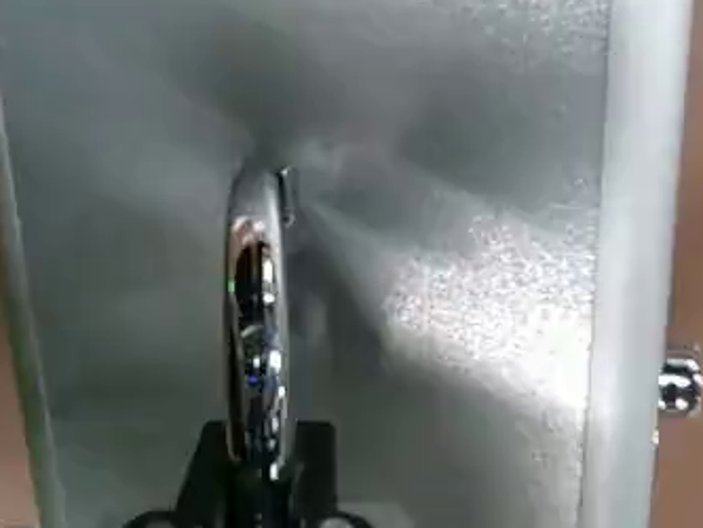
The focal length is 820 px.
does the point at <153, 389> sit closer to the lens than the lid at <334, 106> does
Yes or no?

no

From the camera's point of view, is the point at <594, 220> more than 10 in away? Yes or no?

no

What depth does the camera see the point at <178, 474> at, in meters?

0.178 m

